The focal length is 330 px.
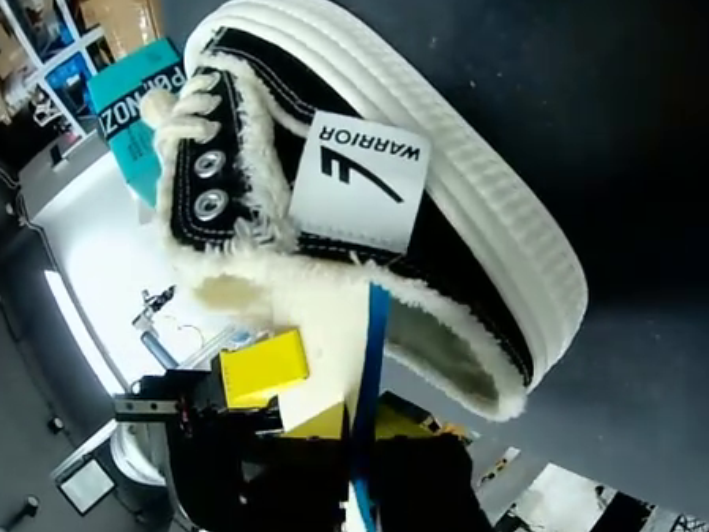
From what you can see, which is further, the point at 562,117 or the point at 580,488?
the point at 580,488

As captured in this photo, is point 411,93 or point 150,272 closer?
point 411,93

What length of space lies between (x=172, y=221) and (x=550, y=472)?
278.4 cm

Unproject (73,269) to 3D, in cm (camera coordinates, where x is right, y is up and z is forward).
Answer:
(-277.1, -0.4, 240.3)

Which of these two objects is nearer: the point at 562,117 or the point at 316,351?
the point at 562,117

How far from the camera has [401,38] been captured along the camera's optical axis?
0.337ft

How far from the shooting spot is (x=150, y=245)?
2750mm

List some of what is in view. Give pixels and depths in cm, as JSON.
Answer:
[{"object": "shoe", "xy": [357, 174], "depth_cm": 9.3}]

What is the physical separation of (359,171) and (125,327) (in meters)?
3.312

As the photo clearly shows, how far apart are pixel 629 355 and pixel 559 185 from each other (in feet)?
0.245

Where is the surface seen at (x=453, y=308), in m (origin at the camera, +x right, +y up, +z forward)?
(0.028, -0.012, 0.091)

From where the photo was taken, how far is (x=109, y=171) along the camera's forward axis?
265.8cm

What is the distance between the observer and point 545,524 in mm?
2423

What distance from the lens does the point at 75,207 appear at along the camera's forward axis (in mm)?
2466

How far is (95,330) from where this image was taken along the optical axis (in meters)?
2.410

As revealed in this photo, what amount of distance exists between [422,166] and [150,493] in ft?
12.298

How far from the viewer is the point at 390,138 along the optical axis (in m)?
0.094

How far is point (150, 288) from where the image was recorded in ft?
8.836
